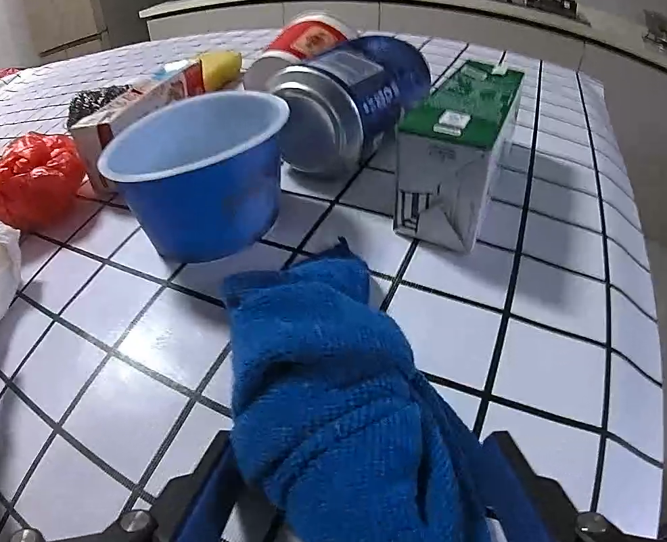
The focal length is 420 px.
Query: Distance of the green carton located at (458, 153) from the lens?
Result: Approximately 148 mm.
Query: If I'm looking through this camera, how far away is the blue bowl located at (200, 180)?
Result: Around 150 mm.
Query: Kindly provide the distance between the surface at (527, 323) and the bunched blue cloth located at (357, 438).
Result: Approximately 99 mm.
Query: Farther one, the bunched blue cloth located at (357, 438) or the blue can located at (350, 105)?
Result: The blue can, by depth.
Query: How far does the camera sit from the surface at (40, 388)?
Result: 139 mm from the camera.
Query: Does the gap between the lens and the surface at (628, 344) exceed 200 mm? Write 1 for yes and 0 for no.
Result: 0
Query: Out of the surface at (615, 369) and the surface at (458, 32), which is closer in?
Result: The surface at (615, 369) is in front.
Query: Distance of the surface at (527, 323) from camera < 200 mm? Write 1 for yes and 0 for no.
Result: 1
